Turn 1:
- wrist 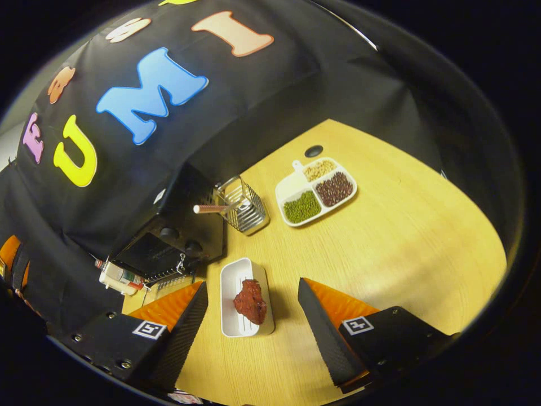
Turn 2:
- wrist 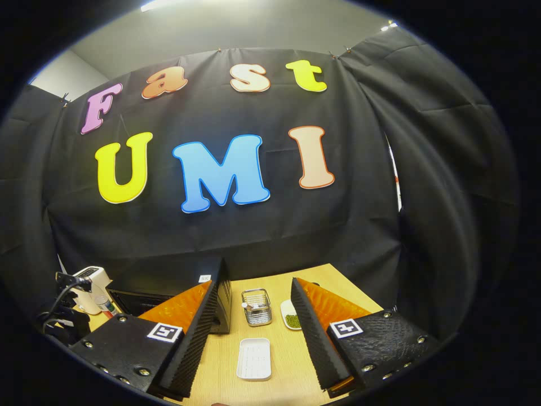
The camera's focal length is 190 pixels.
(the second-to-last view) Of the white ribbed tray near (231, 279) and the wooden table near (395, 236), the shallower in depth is the wooden table.
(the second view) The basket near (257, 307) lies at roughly 431 mm from the camera.
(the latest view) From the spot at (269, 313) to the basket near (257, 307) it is 41 mm.
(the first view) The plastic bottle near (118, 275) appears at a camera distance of 397 mm.
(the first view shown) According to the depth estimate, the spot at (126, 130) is 430 mm from the camera.
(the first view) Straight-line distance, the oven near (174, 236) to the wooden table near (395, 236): 371 mm.
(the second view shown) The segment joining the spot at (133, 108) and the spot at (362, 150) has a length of 1073 mm.
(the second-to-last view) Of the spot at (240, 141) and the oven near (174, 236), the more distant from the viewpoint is the spot at (240, 141).
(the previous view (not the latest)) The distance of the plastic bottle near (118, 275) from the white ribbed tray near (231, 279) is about 468 mm.
